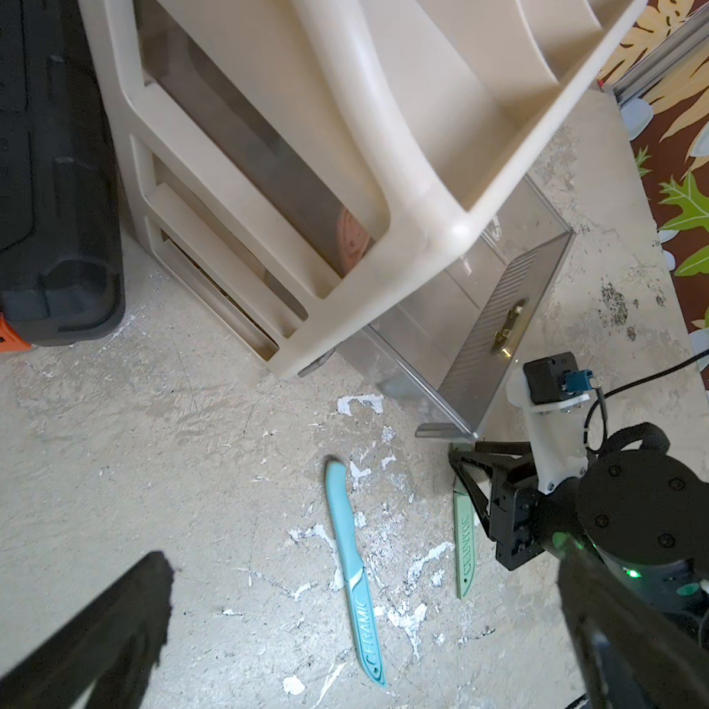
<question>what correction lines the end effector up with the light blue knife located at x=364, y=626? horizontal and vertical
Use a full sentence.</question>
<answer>For a straight-on approach to the light blue knife located at x=364, y=626, shift the end effector 5 mm left and 245 mm down.</answer>
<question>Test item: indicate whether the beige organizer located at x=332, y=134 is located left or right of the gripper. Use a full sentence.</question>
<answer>To grasp the beige organizer located at x=332, y=134, the jaws have to slide left.</answer>
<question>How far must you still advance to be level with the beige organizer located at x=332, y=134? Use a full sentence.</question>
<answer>Moving straight along its axis, the tool tip reaches the level of the beige organizer located at x=332, y=134 after 76 mm.</answer>
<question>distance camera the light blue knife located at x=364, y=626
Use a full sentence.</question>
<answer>Along the camera's viewing axis, the light blue knife located at x=364, y=626 is 321 mm out.</answer>
